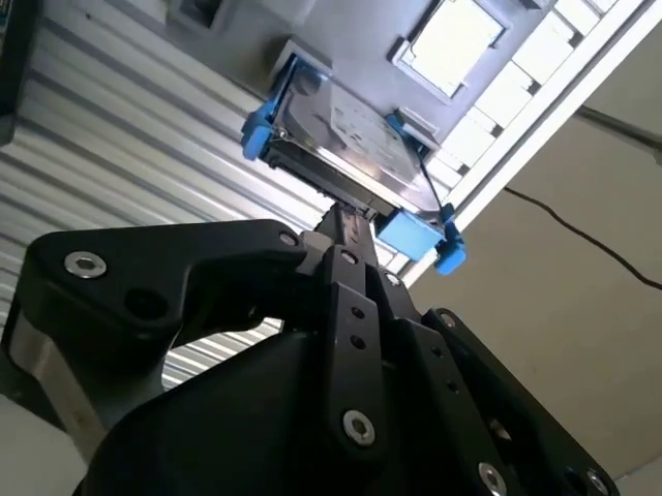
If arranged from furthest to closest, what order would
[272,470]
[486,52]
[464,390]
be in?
[486,52] > [464,390] > [272,470]

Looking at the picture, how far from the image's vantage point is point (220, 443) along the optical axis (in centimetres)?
6.1

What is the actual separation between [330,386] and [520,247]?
1.454m

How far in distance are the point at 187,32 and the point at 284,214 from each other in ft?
0.517

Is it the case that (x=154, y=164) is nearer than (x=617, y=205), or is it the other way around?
(x=154, y=164)

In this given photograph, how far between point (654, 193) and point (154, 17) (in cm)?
148.5

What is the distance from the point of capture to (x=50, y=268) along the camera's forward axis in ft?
0.223

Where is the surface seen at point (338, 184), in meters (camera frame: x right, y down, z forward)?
(0.004, -0.027, 0.183)

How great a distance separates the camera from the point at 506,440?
9.2 centimetres

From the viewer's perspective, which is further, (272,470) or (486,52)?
(486,52)

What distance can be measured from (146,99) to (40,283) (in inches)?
11.38

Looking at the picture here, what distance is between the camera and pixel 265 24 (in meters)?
0.284

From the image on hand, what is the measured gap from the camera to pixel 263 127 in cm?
16.5

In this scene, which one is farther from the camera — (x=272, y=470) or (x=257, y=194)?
(x=257, y=194)

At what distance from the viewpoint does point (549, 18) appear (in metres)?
0.282

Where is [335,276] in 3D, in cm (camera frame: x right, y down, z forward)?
(0.2, 0.8, 10.7)

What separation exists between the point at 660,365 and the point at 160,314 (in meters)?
2.268

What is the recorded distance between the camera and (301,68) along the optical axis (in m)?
0.269

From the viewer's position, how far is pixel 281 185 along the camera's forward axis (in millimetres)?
350

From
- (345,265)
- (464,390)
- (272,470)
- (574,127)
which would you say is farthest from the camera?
(574,127)

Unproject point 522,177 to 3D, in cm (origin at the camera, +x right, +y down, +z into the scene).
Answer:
(57.3, -20.4, 120.6)

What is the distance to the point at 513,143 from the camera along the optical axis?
1.083ft

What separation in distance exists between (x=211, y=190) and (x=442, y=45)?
0.212 metres
